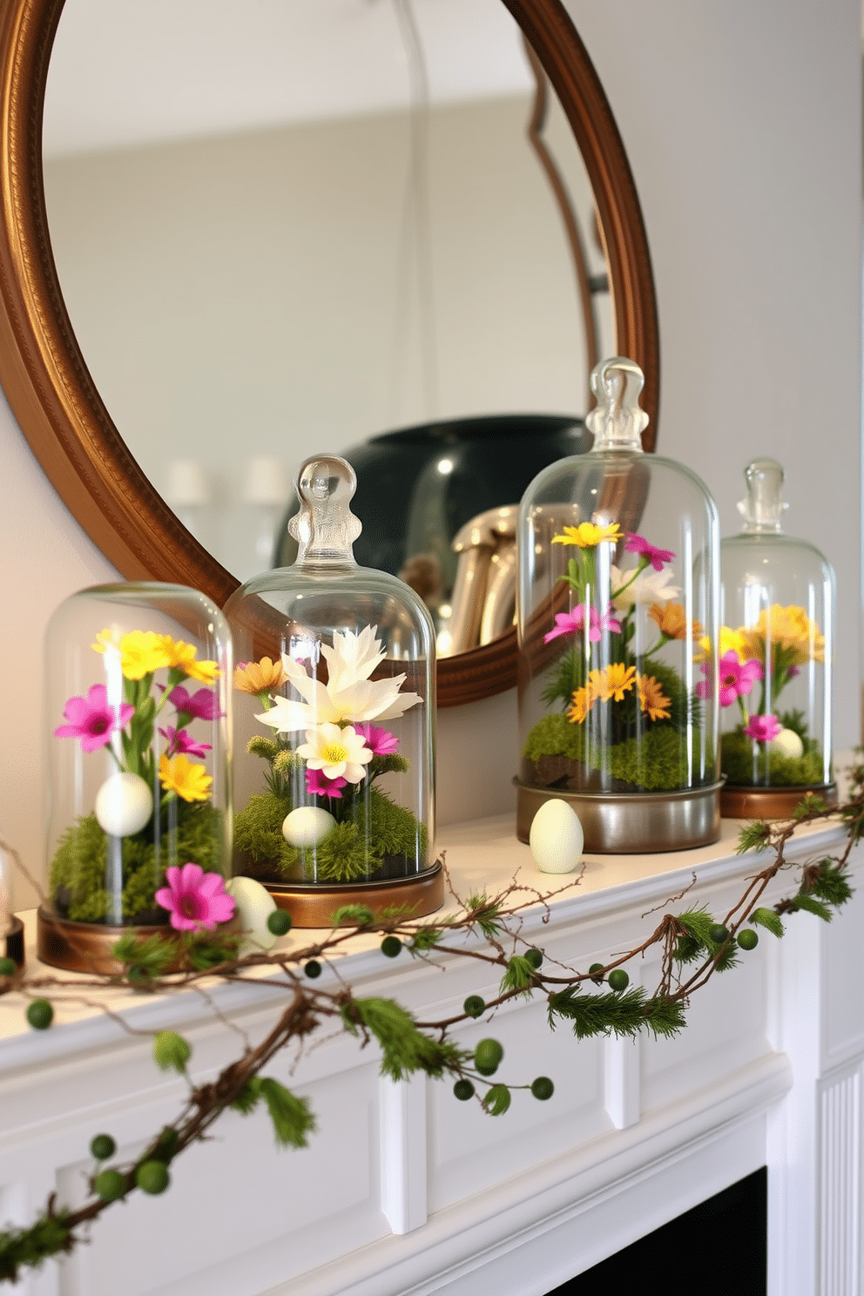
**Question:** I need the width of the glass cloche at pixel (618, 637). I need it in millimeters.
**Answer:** 149 mm

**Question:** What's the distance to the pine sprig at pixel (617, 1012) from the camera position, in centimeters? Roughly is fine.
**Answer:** 114 cm

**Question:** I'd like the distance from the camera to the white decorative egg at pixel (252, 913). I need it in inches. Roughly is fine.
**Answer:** 42 in

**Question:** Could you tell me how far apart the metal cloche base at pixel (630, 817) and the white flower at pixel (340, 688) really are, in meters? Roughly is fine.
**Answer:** 0.31 m

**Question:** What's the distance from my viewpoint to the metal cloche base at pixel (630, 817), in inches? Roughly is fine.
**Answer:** 53 in

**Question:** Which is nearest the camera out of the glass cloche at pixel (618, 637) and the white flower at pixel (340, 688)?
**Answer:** the white flower

